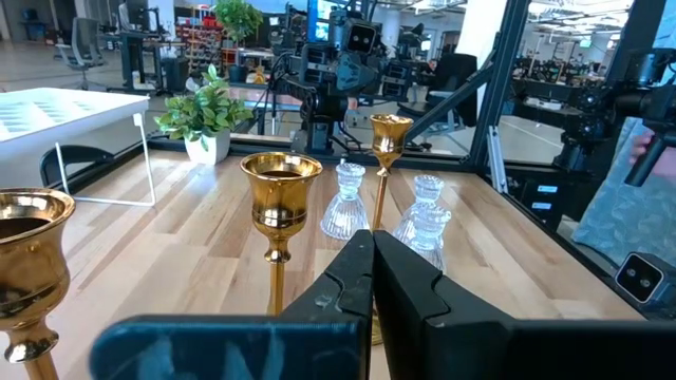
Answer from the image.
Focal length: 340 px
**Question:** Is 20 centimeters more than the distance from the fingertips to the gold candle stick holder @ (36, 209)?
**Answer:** yes

